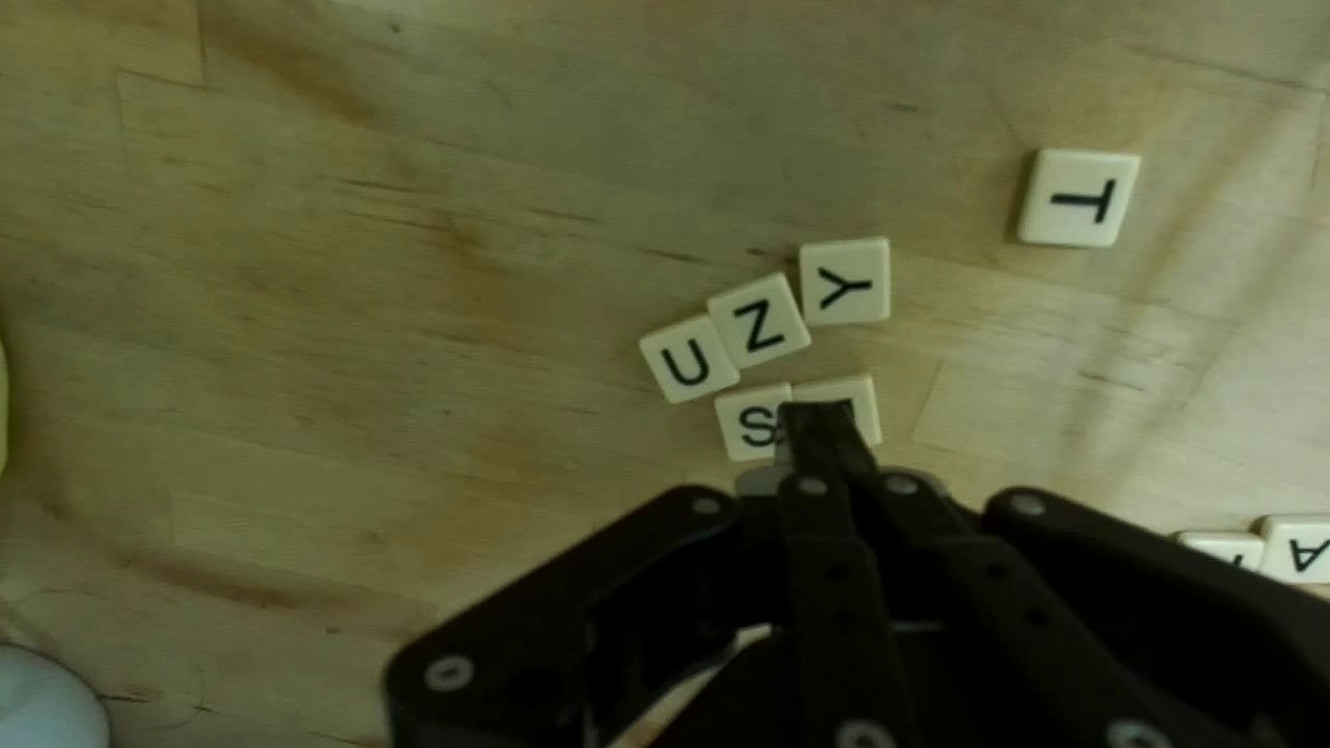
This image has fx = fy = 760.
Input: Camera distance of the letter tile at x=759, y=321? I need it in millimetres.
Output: roughly 173 mm
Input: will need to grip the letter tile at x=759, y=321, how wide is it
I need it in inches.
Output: roughly 0.7 in
